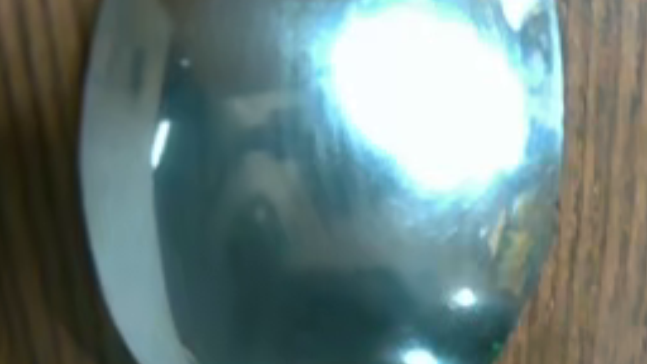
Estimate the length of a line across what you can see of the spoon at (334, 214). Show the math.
Physical span ≈ 4.7 cm
Opposite edges: (87, 214), (554, 214)
Apparent span = 554 − 87 = 467 px
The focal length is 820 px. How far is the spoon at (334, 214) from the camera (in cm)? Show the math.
Distance from the camera = focal length × physical span ÷ apparent span = 820 × 4.7 ÷ 467 = 8.3 cm
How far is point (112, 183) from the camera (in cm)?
7.9
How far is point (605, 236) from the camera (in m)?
0.089
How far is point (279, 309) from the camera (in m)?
0.082
